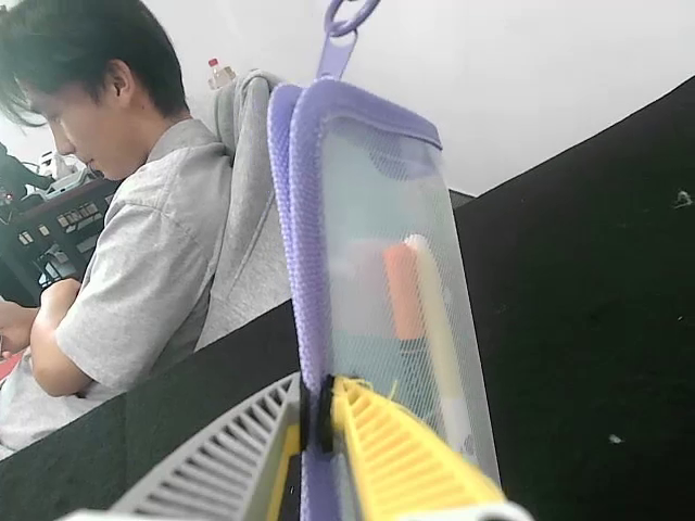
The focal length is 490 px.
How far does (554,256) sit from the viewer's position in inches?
15.26

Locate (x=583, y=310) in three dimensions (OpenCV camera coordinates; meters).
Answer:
(0.167, 0.037, 0.334)

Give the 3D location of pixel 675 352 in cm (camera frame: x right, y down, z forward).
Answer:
(19.6, 5.6, 28.5)

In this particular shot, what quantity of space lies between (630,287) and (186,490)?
1.117ft

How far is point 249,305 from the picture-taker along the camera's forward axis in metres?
0.52

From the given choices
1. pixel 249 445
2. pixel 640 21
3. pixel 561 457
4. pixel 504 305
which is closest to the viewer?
pixel 249 445

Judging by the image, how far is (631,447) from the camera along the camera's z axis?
0.25m

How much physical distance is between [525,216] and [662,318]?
0.16 m

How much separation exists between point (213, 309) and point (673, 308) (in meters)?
0.40

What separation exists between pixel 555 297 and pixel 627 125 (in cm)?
26.2

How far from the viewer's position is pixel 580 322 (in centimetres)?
32.7

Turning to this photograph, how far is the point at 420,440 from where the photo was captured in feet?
0.30

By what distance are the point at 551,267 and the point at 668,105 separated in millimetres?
263

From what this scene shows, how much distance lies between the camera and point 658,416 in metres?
0.26

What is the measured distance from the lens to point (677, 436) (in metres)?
0.25

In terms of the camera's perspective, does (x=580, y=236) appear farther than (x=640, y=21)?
No

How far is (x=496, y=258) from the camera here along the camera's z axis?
16.18 inches

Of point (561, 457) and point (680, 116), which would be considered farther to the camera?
point (680, 116)

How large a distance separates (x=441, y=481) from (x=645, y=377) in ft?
0.83

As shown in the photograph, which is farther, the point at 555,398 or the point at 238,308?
the point at 238,308

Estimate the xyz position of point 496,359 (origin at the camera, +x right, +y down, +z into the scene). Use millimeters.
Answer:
(106, 69, 327)

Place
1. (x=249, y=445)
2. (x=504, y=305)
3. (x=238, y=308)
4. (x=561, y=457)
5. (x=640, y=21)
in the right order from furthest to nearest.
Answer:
(x=640, y=21)
(x=238, y=308)
(x=504, y=305)
(x=561, y=457)
(x=249, y=445)

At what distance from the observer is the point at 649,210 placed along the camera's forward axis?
15.40 inches
